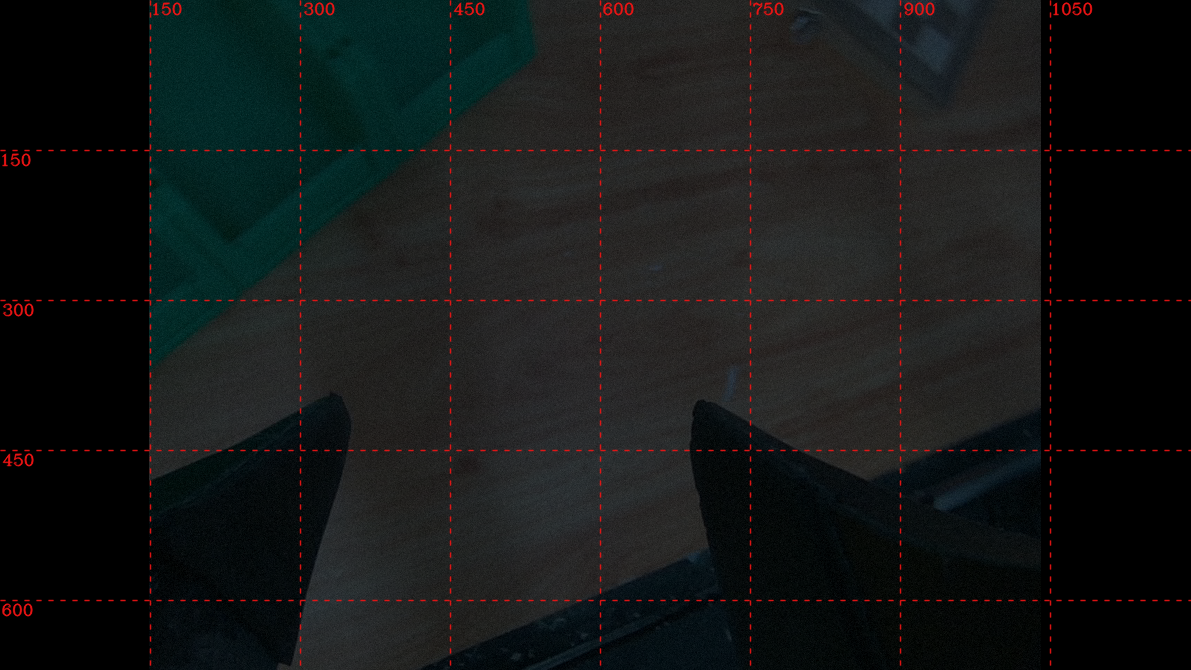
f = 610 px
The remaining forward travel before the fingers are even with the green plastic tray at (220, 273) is 6.0 inches.
